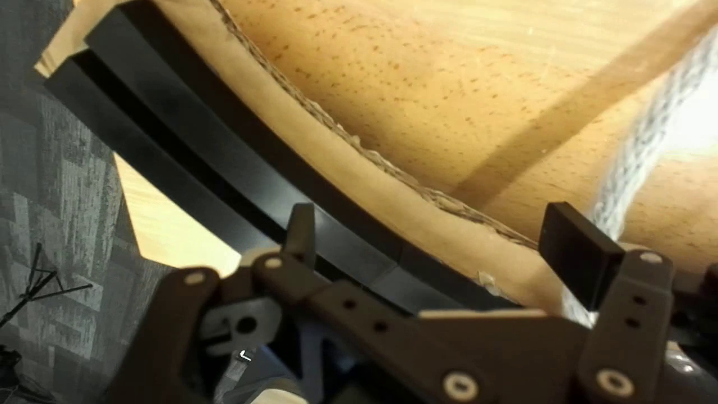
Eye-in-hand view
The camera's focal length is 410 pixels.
Q: Estimate how far the skate seen at 241,169 lies from pixel 25,254 in the physical scene. [inches] Leave out the unit.
A: 85.4
Q: The skate seen at 241,169 or pixel 101,321: which one is nearer the camera?
A: skate seen at 241,169
Q: How far from pixel 488,366 is pixel 115,224, in inches? Leave out the unit.
A: 69.0
Q: What's the range from the camera to pixel 115,224, in inches? Leave out the unit.
A: 60.9
